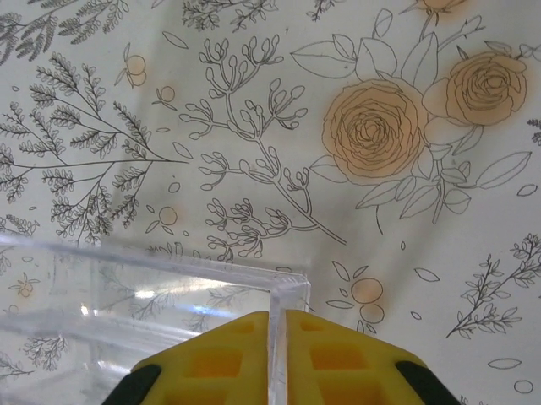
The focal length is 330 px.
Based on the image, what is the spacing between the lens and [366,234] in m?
0.134

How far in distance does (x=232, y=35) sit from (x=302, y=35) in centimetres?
2.9

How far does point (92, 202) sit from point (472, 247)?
0.557ft

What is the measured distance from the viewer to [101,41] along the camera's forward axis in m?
0.150

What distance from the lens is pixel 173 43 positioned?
0.468ft

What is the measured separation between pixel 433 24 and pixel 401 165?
53 mm

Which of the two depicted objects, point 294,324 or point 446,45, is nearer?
point 294,324

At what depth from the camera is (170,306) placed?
6.35 inches

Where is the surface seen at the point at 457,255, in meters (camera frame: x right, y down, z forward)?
(0.072, 0.021, 0.127)

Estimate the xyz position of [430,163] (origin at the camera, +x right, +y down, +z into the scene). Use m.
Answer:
(0.060, -0.015, 0.126)

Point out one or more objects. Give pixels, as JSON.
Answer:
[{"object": "clear plastic box", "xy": [128, 283]}]

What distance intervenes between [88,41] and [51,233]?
0.096 meters

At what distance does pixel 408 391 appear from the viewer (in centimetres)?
5.4

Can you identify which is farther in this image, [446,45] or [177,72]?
[177,72]

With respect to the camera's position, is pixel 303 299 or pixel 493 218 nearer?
pixel 493 218

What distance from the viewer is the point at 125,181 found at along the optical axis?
0.156 metres

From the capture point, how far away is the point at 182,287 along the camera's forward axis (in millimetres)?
158

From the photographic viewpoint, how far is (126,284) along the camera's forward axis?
0.542 ft
